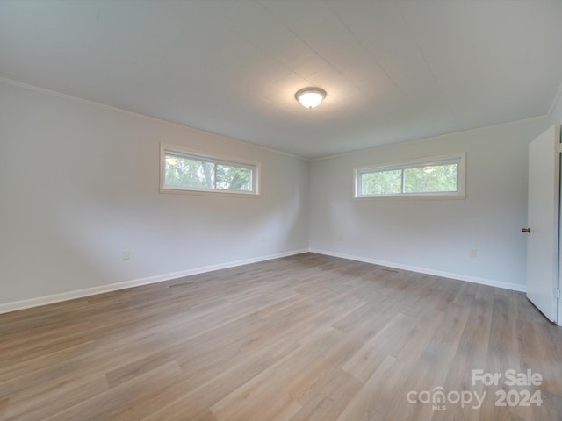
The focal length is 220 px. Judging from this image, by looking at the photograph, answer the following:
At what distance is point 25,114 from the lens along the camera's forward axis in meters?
2.44

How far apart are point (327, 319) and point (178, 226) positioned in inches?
104

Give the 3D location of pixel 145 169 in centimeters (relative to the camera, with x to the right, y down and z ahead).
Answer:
(-196, -59, 326)

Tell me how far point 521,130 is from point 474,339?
3068mm

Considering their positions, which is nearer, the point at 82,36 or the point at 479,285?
the point at 82,36

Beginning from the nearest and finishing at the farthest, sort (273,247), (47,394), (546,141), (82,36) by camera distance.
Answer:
(47,394) < (82,36) < (546,141) < (273,247)

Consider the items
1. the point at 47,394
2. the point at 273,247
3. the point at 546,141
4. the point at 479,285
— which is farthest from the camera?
the point at 273,247

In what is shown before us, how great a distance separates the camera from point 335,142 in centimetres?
434

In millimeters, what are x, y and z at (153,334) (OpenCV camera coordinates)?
(-1137, 1106, 2002)

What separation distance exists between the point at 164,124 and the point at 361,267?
4.19m

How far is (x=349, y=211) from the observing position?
5.11 m

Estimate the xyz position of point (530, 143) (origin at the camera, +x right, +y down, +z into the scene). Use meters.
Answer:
(3.13, -0.84, 2.82)

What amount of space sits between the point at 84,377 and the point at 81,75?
8.71 feet

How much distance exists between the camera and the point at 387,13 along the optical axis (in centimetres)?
146

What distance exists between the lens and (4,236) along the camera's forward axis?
2342mm

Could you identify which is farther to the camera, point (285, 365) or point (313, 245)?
point (313, 245)

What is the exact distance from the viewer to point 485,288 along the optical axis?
3.26 meters

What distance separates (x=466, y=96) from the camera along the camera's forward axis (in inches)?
98.5

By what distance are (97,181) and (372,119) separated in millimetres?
3799

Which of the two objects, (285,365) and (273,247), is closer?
(285,365)

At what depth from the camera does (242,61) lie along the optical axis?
1.99 metres

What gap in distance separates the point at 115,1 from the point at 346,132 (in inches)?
125

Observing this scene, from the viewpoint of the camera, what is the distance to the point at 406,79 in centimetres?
220
